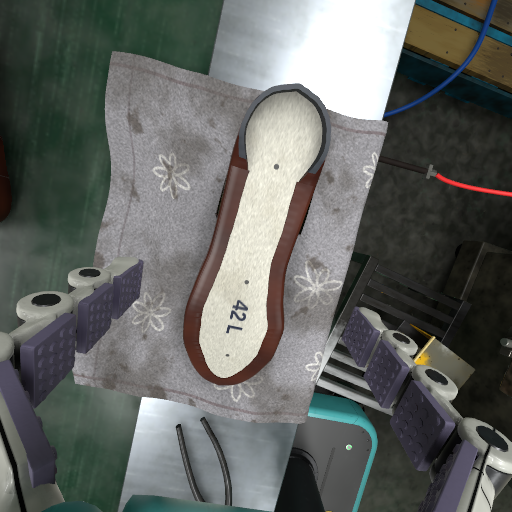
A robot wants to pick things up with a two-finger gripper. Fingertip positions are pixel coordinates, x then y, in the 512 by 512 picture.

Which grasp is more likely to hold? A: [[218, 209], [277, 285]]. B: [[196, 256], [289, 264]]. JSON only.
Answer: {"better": "B", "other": "slips"}

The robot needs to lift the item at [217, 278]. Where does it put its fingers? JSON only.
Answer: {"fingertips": [[194, 268], [286, 281]]}

